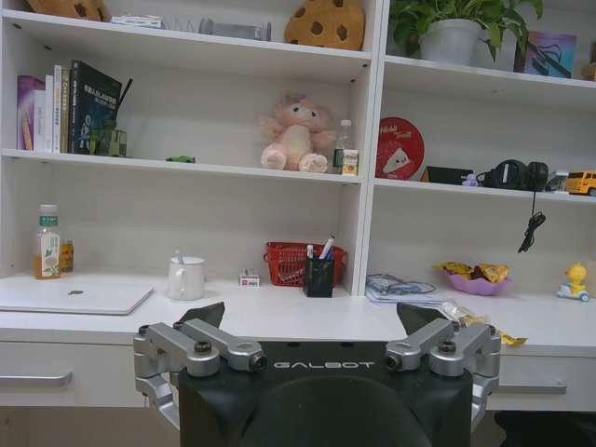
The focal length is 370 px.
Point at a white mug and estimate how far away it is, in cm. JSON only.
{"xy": [184, 277], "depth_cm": 89.3}
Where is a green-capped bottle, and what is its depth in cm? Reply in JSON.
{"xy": [47, 244], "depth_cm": 98.3}
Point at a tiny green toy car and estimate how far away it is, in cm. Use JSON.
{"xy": [182, 158], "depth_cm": 104.3}
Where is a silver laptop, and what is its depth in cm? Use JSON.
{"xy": [75, 296], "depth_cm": 83.0}
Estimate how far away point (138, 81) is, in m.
1.18
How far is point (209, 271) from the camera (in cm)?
125.0
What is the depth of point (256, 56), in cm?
104.1
